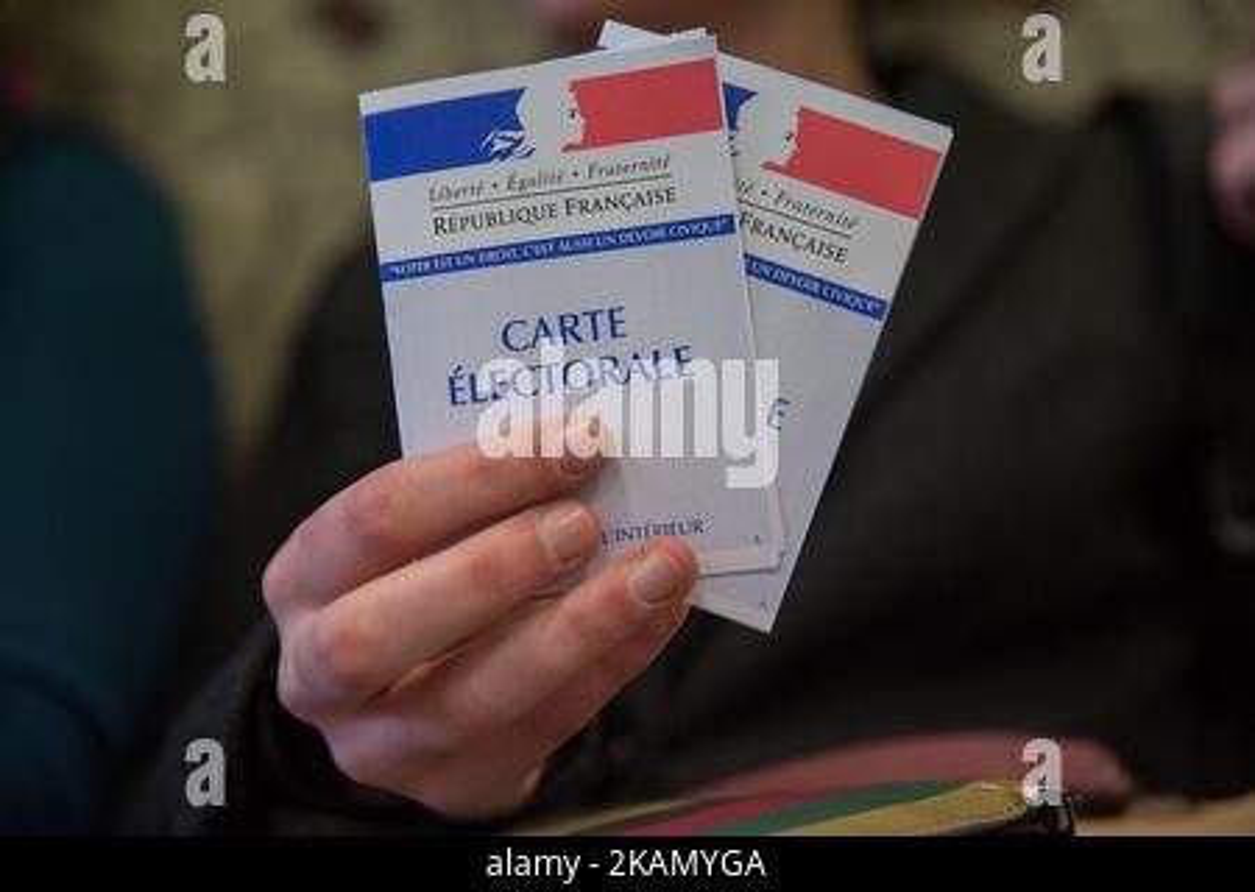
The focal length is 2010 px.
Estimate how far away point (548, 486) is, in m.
0.399
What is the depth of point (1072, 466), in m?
0.575
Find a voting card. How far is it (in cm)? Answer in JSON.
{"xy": [812, 268], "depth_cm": 39.5}
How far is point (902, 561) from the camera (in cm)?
52.2
